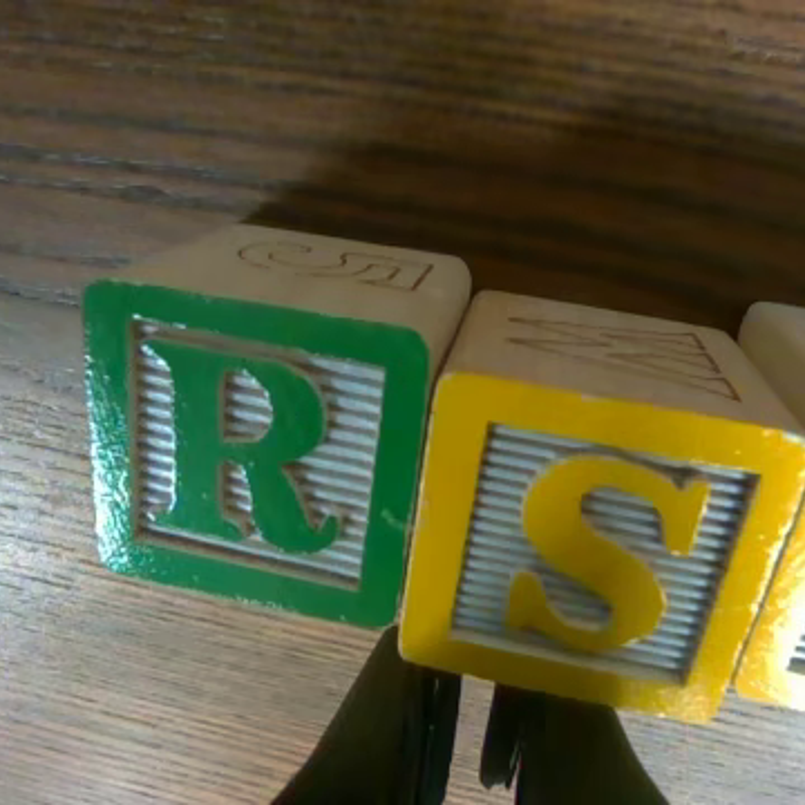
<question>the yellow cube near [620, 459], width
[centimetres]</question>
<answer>3.0</answer>
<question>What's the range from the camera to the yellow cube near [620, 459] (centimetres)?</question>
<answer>5.9</answer>
